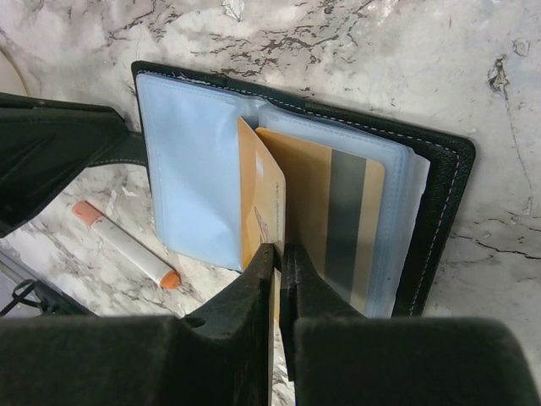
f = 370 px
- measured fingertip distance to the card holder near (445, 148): 0.073 m
